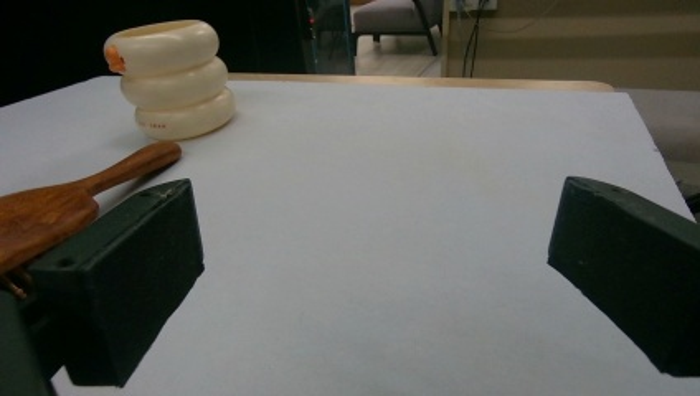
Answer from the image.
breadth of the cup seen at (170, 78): 9.7 cm
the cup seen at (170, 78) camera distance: 33.1 cm
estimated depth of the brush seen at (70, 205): 21.3 cm
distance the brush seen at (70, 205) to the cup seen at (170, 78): 16.5 cm
